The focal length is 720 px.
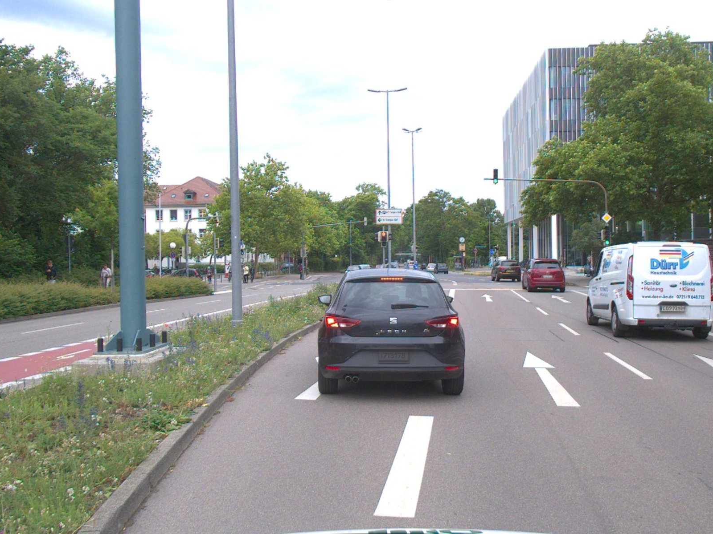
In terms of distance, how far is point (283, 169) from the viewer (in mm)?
79430

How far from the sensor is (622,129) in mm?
44659

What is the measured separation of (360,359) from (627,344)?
27.5 feet

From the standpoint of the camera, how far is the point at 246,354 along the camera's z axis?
10475 mm

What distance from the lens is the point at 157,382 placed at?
734cm

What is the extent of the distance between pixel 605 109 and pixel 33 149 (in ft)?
124

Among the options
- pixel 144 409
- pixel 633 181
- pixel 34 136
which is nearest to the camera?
pixel 144 409

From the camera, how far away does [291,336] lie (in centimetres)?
1418

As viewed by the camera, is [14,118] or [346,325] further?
[14,118]

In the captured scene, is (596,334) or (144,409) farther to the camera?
(596,334)

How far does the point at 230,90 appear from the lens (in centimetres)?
1487

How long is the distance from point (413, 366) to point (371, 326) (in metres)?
0.60

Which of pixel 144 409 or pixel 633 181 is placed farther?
pixel 633 181

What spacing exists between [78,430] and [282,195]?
70.8 metres

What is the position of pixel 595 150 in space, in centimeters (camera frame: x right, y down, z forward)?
(1442, -673, 4286)

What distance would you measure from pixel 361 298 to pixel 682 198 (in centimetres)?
4633

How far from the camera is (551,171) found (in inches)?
1797

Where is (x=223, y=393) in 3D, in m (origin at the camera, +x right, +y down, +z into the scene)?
(-1.47, 1.33, 8.02)

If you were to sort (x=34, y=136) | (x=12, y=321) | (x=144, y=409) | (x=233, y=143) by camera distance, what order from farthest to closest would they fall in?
(x=34, y=136) > (x=12, y=321) > (x=233, y=143) > (x=144, y=409)

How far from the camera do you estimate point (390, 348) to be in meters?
7.42

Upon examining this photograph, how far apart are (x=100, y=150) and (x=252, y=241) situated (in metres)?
35.2

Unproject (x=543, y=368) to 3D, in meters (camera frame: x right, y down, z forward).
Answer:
(2.83, 1.46, 10.81)

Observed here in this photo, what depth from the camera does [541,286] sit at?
1355 inches
